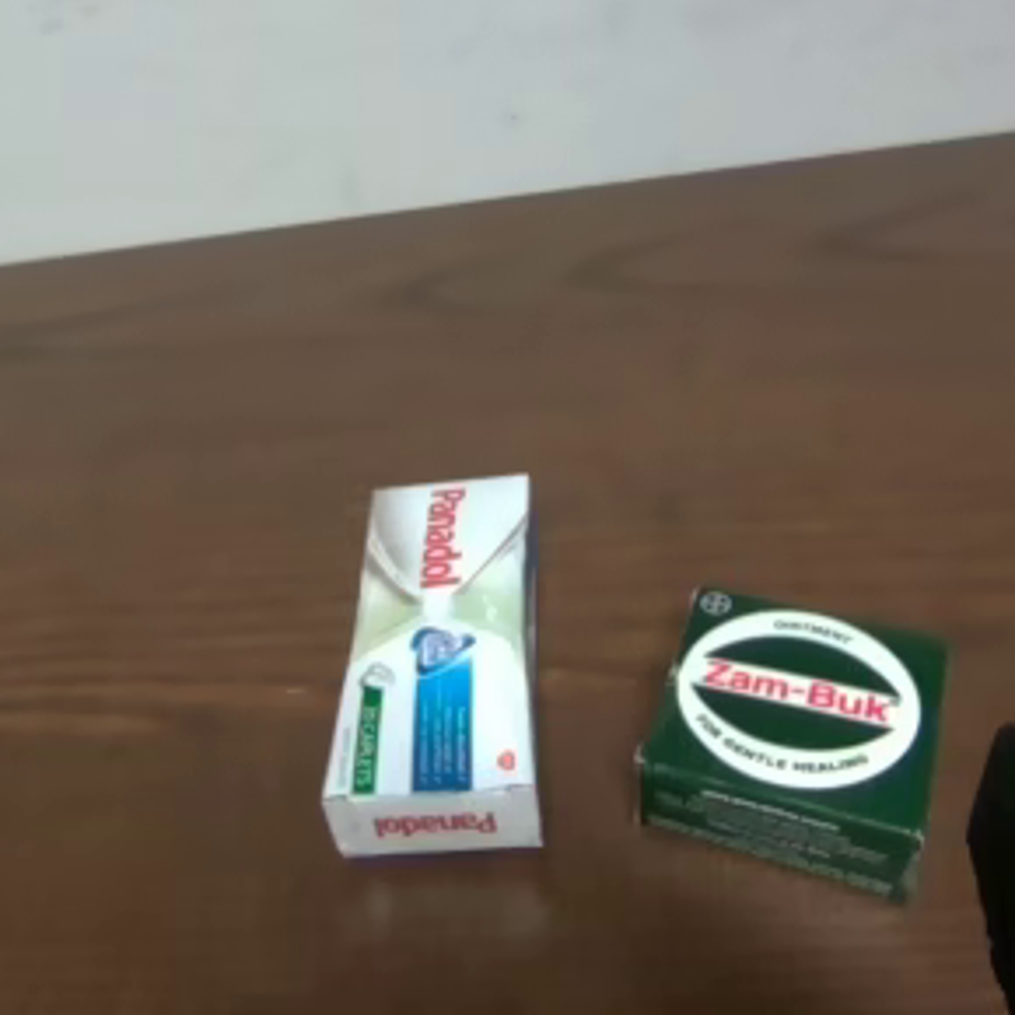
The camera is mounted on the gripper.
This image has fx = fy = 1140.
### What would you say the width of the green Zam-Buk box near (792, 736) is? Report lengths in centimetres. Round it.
The green Zam-Buk box near (792, 736) has a width of 6 centimetres.

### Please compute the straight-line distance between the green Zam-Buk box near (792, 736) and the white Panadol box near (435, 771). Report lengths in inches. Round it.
Taking depth into account, the green Zam-Buk box near (792, 736) and the white Panadol box near (435, 771) are 3 inches apart.

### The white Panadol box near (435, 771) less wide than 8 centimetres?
yes

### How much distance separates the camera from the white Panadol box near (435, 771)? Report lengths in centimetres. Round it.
The camera is separated from the white Panadol box near (435, 771) by 27 centimetres.

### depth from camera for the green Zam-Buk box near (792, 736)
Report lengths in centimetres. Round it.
Seen from the camera, the green Zam-Buk box near (792, 736) lies at a depth of 26 centimetres.

